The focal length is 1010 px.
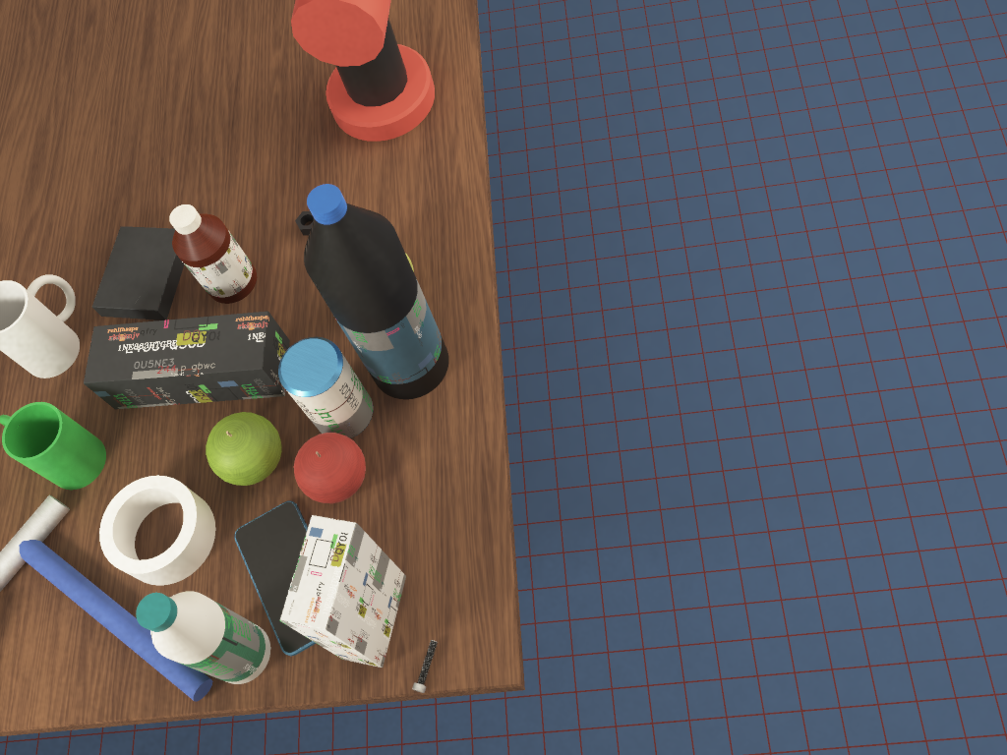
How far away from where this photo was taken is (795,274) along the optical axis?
189.2cm

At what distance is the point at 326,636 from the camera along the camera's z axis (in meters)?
0.848

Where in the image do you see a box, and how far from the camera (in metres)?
(140, 275), 1.190 metres

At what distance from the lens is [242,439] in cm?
102.4

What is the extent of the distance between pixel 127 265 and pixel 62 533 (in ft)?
1.060

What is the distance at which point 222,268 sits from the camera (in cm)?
112.6

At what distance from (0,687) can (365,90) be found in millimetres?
769

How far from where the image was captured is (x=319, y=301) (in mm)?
1166

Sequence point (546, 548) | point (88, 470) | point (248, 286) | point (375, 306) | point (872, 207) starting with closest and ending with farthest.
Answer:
point (375, 306) → point (88, 470) → point (248, 286) → point (546, 548) → point (872, 207)

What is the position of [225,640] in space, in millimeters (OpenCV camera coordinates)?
(-248, 235, 897)

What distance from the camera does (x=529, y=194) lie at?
206.1cm

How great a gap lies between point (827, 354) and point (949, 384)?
0.689ft

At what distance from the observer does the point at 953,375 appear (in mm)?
1762

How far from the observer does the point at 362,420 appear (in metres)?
1.067

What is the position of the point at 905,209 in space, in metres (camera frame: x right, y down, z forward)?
(0.766, -0.320, 1.917)

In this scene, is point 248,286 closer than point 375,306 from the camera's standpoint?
No

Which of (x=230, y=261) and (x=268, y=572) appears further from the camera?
(x=230, y=261)

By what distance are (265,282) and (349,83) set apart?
261 mm
